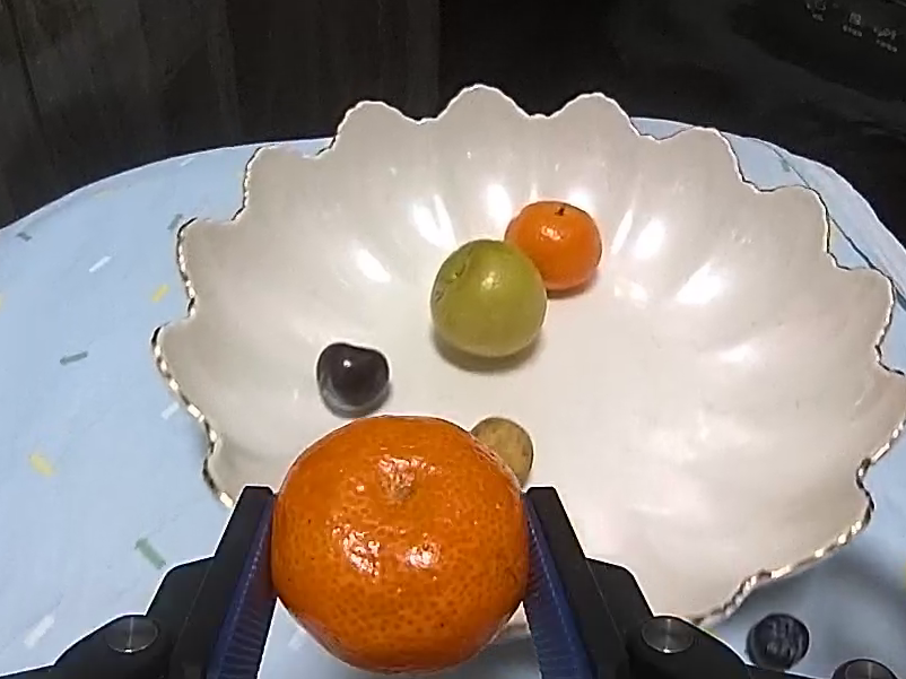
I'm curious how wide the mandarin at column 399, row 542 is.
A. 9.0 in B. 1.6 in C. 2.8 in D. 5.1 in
B.

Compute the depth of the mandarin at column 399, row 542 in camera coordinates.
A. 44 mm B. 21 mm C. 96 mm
C.

